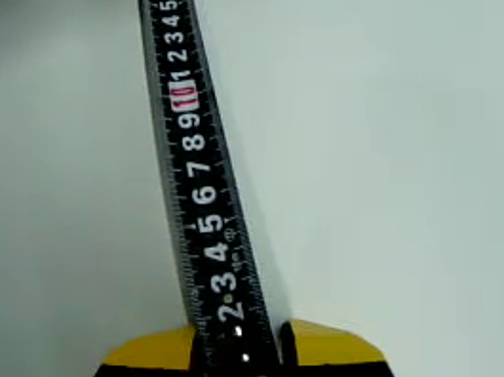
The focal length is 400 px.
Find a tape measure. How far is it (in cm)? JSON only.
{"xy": [221, 284], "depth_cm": 11.6}
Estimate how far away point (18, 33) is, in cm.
18.8
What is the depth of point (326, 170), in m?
0.149
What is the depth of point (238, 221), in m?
0.125
